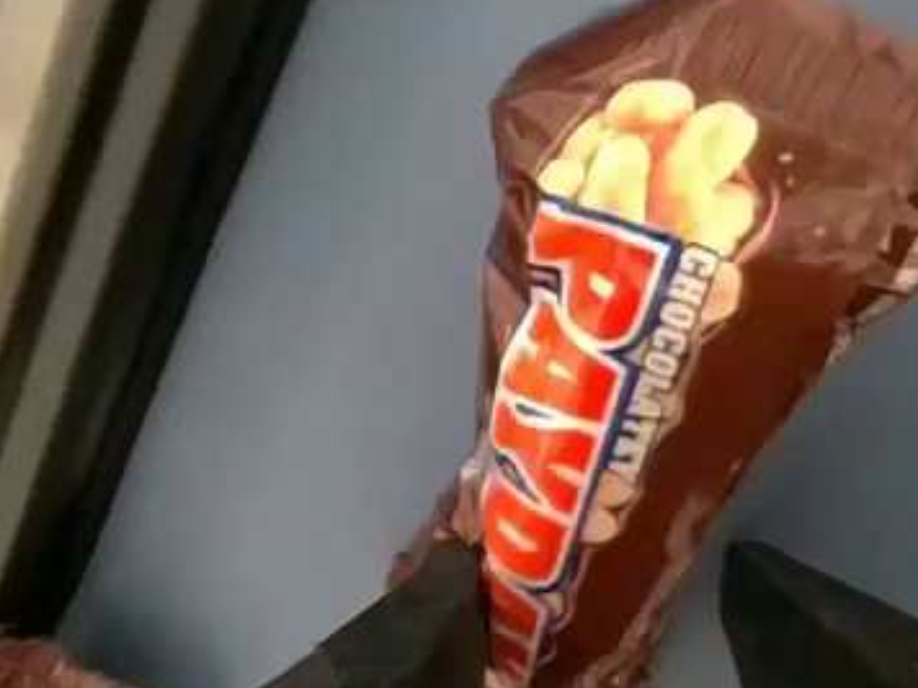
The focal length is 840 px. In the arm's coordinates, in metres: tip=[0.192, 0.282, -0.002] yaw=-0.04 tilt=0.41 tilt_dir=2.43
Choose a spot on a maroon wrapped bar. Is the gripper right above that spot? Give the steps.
Maroon wrapped bar: pixel (679, 362)
Spot straight below the gripper: (619, 592)
Gap right in the picture ≈ 0.013 m
Gap up in the picture ≈ 0.031 m
Picture right, in the arm's axes = (cos(yaw), sin(yaw)) = (cos(-0.04), sin(-0.04)) = (0.999, -0.040)
Picture up, in the arm's axes = (-sin(yaw), cos(yaw)) = (0.040, 0.999)
Move = gap right × picture right + gap up × picture up = 0.013 × (0.999, -0.040) + 0.031 × (0.040, 0.999) = (0.014, 0.030) m
New position = tip + move = (0.192, 0.282) + (0.014, 0.030) = (0.206, 0.312) m
Distance to move = √(0.014² + 0.030²) = 0.033 m
Lined up (within 0.02 m)? 0.033 ≥ 0.02, so no
